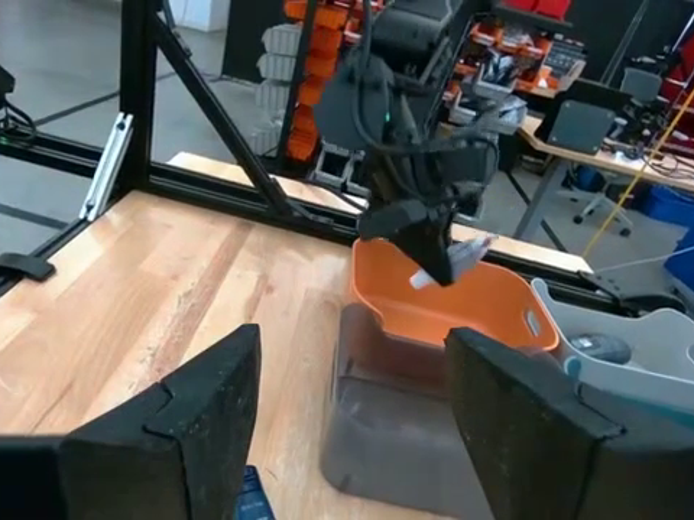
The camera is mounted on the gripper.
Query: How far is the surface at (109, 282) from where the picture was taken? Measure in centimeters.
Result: 46.6 cm.
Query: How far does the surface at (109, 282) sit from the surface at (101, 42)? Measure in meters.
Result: Roughly 4.679 m in a straight line.
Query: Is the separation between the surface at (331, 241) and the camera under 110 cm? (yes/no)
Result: Yes.
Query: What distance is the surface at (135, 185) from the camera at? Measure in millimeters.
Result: About 642 mm from the camera.
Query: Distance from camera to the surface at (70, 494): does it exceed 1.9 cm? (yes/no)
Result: Yes.
